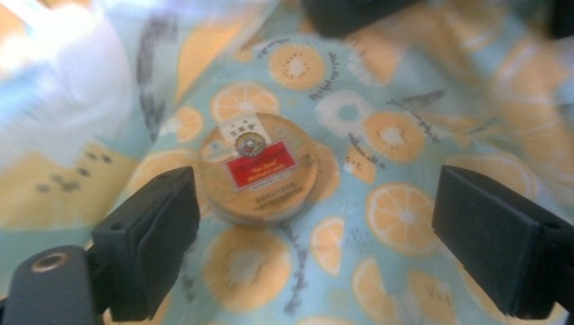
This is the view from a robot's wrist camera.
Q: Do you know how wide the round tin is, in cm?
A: The physical width of the round tin comes out to 6.6cm.
